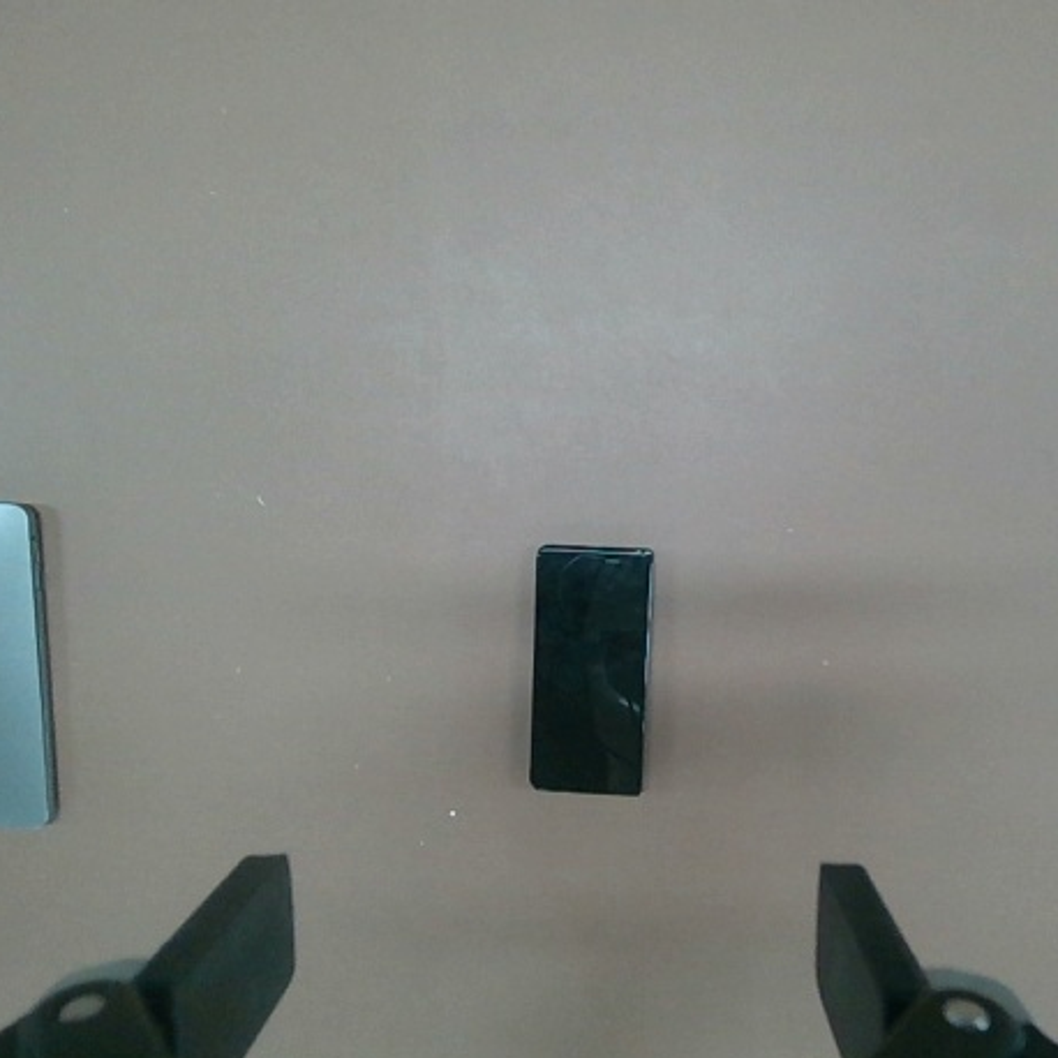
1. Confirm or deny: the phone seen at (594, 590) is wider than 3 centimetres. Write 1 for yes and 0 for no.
1
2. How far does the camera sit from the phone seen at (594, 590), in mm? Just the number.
552
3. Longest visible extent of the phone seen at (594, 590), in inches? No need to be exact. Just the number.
6
